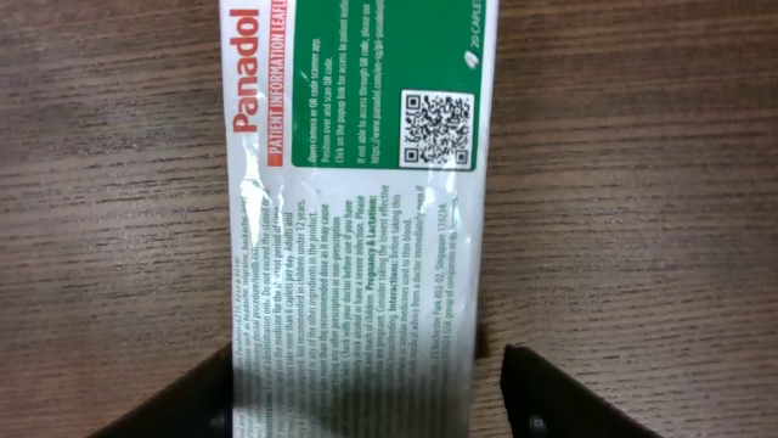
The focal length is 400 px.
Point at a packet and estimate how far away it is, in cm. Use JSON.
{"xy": [358, 74], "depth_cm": 7.0}
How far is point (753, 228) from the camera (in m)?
0.10
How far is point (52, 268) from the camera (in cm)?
10.7
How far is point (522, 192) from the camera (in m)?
0.10
